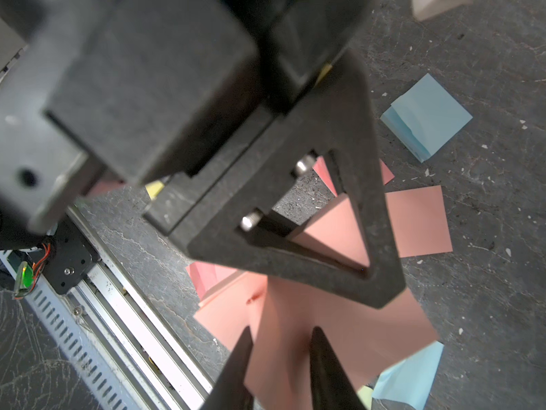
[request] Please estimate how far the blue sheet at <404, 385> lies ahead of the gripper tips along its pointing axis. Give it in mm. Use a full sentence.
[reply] The along-axis distance from the fingertips to the blue sheet at <404, 385> works out to 92 mm.
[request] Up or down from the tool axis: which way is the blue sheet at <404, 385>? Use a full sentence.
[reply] In gripper coordinates, pointing straight at the blue sheet at <404, 385> requires the gripper to move down.
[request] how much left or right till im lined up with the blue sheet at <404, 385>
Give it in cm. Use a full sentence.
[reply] In the left-right direction, the blue sheet at <404, 385> is displaced from the claw by 13.8 cm right.
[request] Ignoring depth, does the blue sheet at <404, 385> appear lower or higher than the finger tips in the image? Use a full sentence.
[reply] The blue sheet at <404, 385> is lower in the image.
